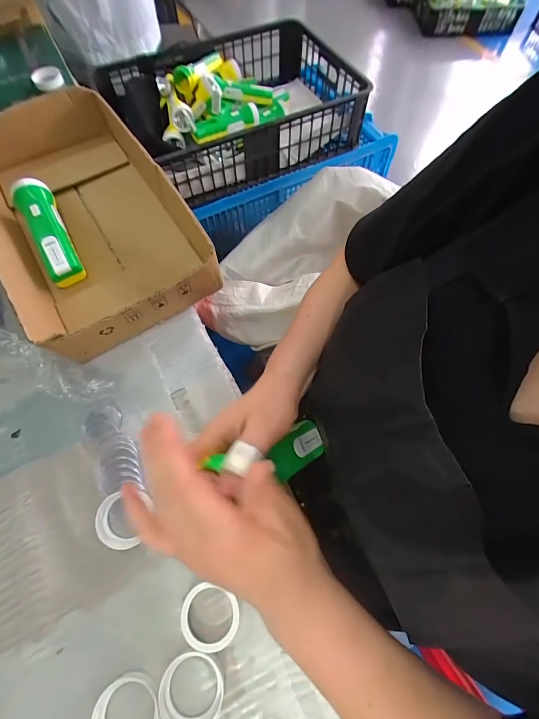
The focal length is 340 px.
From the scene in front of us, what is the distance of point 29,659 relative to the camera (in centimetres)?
30.0

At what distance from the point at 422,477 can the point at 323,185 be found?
70.7 cm

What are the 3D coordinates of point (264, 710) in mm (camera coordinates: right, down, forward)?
(-4, 297, 287)

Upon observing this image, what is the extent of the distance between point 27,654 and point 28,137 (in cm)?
67.2

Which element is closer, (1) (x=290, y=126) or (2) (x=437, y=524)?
(2) (x=437, y=524)

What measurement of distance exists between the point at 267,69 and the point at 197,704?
1359mm

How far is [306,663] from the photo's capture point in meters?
0.22

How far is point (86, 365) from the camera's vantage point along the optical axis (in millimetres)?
412

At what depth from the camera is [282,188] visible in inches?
33.97

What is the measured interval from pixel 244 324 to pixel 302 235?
0.24 meters

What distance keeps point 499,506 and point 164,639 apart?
31.0cm

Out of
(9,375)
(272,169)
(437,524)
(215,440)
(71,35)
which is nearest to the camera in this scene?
(437,524)

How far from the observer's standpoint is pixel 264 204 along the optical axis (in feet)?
2.86

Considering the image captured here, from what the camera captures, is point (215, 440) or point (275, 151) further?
point (275, 151)

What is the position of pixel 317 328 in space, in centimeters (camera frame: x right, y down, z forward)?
(4.9, -3.2, 34.9)

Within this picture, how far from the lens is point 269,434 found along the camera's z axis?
0.892ft

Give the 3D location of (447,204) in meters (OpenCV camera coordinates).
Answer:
(0.114, -0.099, 0.218)

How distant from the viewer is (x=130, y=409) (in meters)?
0.40

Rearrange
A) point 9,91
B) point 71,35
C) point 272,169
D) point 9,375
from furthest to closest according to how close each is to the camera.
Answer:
point 71,35 > point 272,169 > point 9,91 > point 9,375

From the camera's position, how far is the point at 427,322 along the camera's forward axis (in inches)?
8.48

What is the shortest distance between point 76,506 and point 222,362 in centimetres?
21.9

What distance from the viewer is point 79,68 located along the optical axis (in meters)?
1.04

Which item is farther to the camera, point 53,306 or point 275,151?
point 275,151
